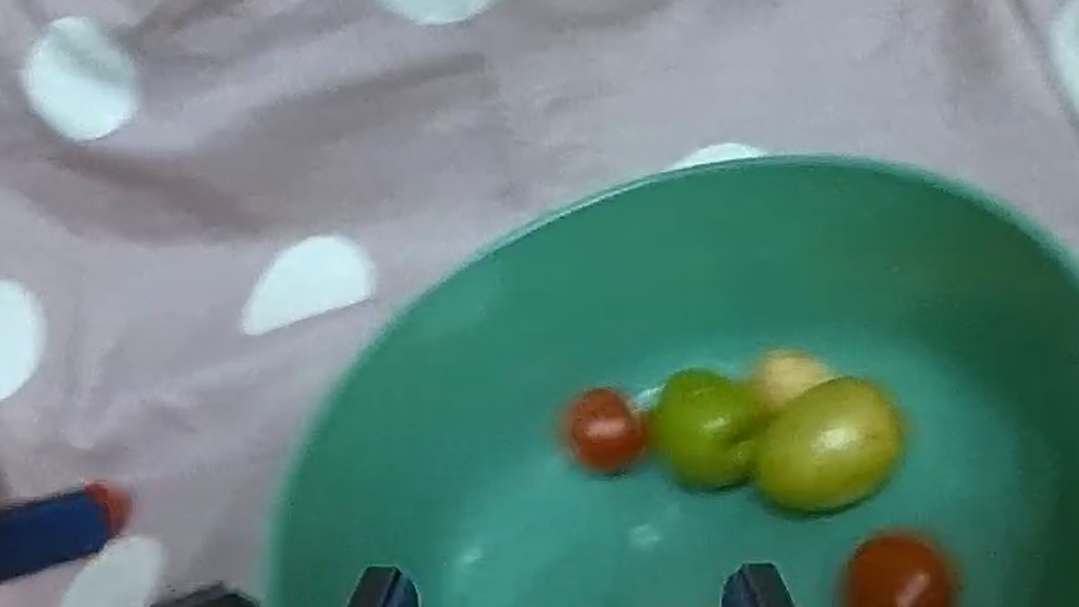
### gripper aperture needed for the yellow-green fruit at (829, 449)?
The real width of the yellow-green fruit at (829, 449) is roughly 4.5 centimetres.

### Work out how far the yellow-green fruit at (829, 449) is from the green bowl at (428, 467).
Between the yellow-green fruit at (829, 449) and the green bowl at (428, 467), the distance is 11.9 centimetres.

